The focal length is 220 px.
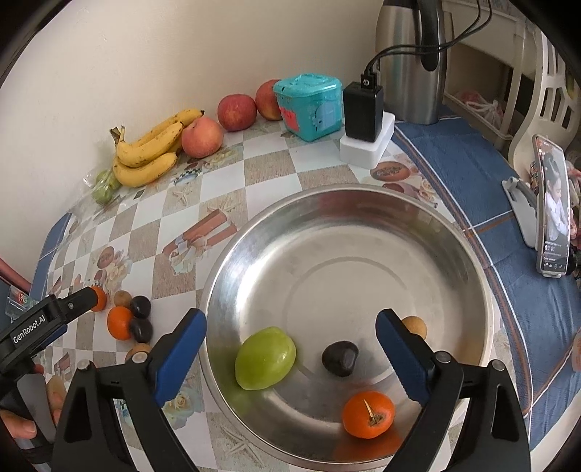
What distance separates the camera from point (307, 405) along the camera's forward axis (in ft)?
0.47

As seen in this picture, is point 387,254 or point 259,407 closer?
point 259,407

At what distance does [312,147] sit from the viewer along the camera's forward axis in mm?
296

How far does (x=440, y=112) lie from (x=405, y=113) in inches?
3.39

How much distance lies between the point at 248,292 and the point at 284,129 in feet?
0.92

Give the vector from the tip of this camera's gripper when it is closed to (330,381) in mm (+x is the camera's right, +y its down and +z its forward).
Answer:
(31, 67, 23)

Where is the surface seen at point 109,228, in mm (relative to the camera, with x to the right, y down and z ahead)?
(-336, -40, 316)

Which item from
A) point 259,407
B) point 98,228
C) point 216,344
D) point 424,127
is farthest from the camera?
point 98,228

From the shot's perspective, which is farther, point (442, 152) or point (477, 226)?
point (442, 152)

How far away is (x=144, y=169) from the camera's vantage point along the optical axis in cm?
32.8

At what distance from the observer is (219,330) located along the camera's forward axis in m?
0.17

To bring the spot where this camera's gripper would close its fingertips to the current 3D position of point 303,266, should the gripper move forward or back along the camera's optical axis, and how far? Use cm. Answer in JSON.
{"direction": "forward", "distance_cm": 7.7}

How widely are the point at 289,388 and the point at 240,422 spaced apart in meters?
0.05

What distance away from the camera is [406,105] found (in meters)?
0.29

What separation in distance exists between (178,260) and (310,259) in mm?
155

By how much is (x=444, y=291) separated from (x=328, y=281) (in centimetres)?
10.9

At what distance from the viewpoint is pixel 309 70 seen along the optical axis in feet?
1.16

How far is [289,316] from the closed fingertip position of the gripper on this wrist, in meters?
0.06

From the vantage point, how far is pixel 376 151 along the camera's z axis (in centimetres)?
23.7

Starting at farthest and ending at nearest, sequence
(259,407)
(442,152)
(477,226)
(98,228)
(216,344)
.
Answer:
(98,228) > (442,152) > (477,226) > (216,344) > (259,407)

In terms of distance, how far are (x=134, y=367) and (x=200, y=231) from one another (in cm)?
21.4

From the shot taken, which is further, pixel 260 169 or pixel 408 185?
pixel 260 169

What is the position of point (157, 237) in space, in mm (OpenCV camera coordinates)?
(-182, -17, 269)

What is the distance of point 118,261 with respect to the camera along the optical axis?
269mm

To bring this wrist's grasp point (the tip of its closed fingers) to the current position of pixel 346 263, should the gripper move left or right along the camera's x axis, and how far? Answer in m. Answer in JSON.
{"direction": "right", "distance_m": 0.051}

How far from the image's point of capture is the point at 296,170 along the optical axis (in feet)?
0.90

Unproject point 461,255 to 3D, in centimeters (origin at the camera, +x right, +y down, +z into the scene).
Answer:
(14.7, 0.4, 14.8)
